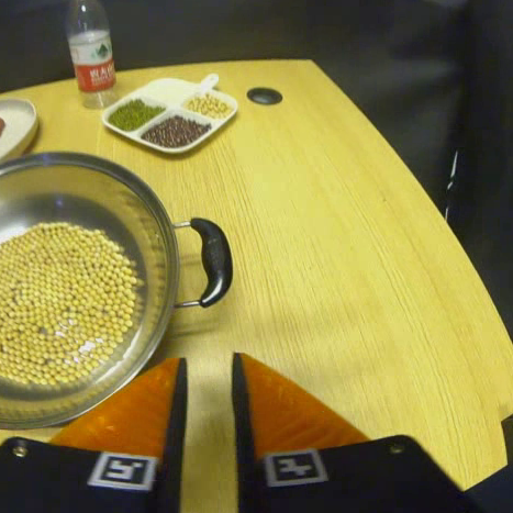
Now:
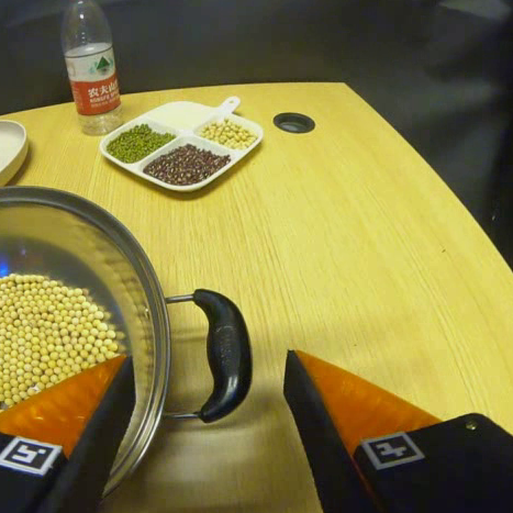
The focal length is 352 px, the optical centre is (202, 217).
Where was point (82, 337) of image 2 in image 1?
[104, 267]
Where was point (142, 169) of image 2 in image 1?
[139, 136]
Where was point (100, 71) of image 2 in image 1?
[100, 56]
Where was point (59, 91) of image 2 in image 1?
[60, 71]
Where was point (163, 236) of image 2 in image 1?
[160, 189]
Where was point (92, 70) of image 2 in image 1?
[93, 55]
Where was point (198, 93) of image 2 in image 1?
[183, 71]
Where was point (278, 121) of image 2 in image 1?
[251, 95]
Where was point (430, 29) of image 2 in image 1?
[391, 14]
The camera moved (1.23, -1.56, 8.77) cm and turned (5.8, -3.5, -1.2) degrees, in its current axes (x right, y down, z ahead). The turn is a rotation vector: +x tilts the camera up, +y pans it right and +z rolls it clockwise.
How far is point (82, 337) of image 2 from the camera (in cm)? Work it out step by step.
In image 1: (104, 267)
Lens distortion: too large to triangulate
Estimated depth ~ 22.2 cm
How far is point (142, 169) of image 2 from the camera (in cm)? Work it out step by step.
In image 1: (139, 136)
Lens distortion: too large to triangulate
Estimated depth ~ 36.4 cm
